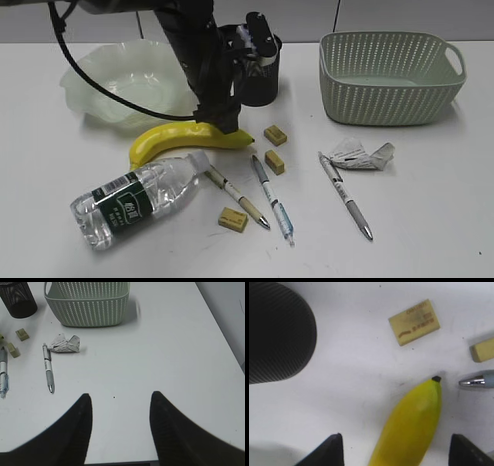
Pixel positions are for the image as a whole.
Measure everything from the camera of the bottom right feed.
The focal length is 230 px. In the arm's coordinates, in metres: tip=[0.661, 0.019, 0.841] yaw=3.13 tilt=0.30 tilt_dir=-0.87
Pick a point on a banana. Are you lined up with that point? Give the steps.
Banana: pixel (411, 425)
Spot straight below the gripper: (407, 430)
Gap right in the picture ≈ 0.003 m
Gap up in the picture ≈ 0.004 m
Picture right, in the arm's axes = (cos(yaw), sin(yaw)) = (cos(3.13), sin(3.13)) = (-1.000, 0.012)
Picture up, in the arm's axes = (-sin(yaw), cos(yaw)) = (-0.012, -1.000)
Move = gap right × picture right + gap up × picture up = 0.003 × (-1.000, 0.012) + 0.004 × (-0.012, -1.000) = (-0.003, -0.004) m
New position = tip + move = (0.661, 0.019) + (-0.003, -0.004) = (0.658, 0.015) m
Length of the move = √((-0.003)² + (-0.004)²) = 0.005 m
Lined up (within 0.02 m)? 0.005 < 0.02, so yes
